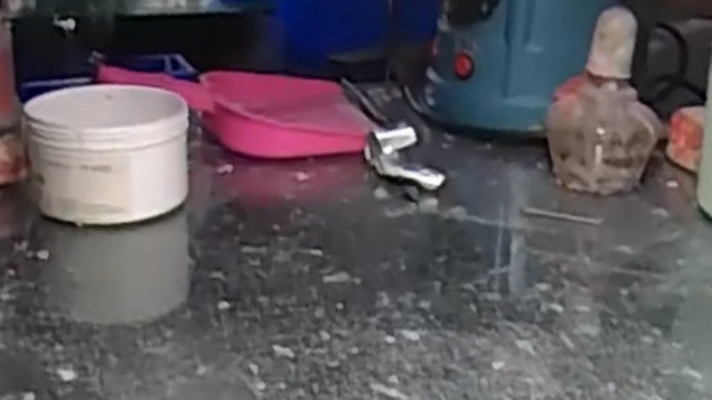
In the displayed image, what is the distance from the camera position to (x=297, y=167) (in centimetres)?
68.5

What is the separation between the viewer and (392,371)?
17.01 inches

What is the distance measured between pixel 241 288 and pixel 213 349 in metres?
0.06

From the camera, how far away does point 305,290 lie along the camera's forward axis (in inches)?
19.82

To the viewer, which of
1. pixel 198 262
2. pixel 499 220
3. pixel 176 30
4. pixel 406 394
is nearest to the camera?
pixel 406 394

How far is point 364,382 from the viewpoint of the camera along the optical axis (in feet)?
1.39

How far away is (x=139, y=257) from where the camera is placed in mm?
562

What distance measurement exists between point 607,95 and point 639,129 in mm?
39

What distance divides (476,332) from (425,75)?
1.323ft

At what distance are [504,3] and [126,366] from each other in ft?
1.35

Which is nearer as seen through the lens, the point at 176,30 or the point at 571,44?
the point at 571,44

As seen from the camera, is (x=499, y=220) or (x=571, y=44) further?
(x=571, y=44)

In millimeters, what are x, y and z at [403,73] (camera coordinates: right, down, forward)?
(44, -116, 898)

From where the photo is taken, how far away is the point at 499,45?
727 millimetres

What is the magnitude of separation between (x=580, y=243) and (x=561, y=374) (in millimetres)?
160

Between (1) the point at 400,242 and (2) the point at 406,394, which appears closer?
(2) the point at 406,394

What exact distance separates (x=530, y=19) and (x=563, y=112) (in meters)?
0.10

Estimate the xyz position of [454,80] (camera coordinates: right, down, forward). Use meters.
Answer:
(0.080, -0.097, 0.782)

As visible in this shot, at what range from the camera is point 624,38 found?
24.34 inches

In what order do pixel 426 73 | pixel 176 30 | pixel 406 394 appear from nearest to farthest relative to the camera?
1. pixel 406 394
2. pixel 426 73
3. pixel 176 30

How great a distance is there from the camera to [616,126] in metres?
0.61

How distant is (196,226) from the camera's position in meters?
0.58

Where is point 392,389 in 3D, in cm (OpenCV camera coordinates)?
(1.6, 8.1, 42.1)
